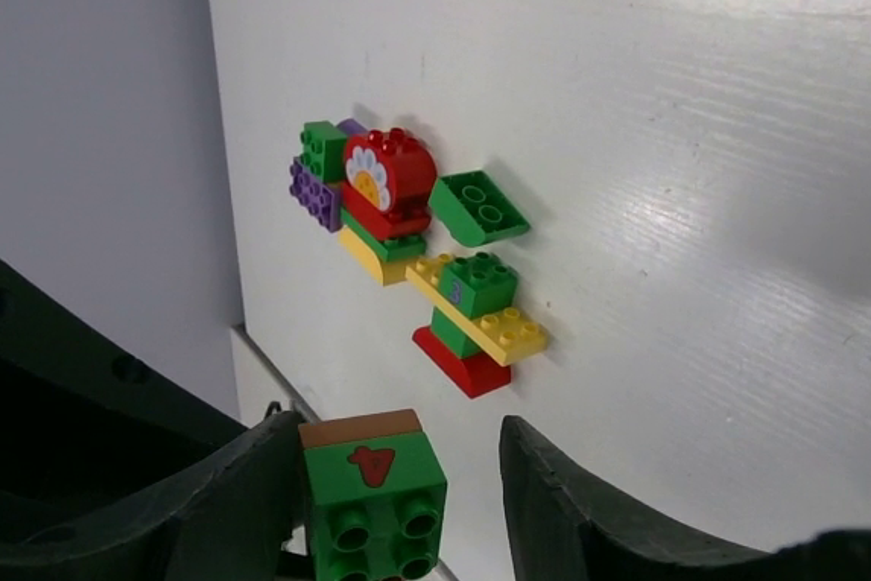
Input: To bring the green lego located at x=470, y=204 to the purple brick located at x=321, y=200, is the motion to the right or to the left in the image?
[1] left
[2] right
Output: [1]
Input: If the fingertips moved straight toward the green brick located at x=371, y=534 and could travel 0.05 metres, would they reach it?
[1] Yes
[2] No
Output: [1]
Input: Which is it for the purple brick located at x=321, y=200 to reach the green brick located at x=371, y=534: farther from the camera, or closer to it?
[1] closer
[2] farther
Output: [1]
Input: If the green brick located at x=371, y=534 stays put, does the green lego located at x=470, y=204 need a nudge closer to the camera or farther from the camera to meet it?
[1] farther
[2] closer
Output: [2]
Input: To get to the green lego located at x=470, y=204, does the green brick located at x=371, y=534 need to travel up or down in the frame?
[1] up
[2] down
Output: [1]
